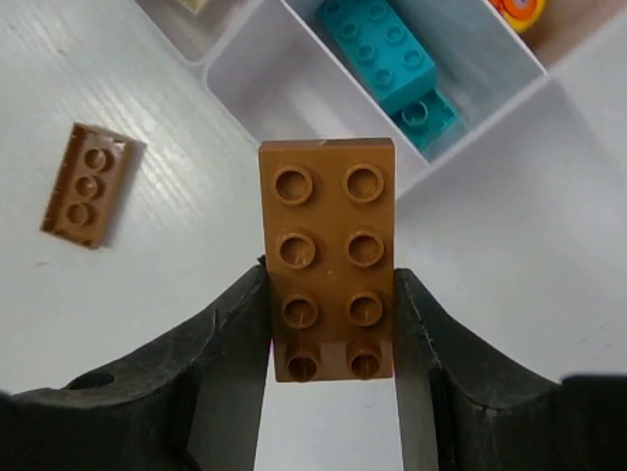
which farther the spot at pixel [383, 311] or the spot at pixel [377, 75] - The spot at pixel [377, 75].
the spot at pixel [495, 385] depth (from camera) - 7.1 centimeters.
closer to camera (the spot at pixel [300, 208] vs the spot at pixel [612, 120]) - The spot at pixel [300, 208].
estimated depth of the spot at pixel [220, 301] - 11.7 centimeters.
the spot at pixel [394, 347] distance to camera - 13.7 centimeters.
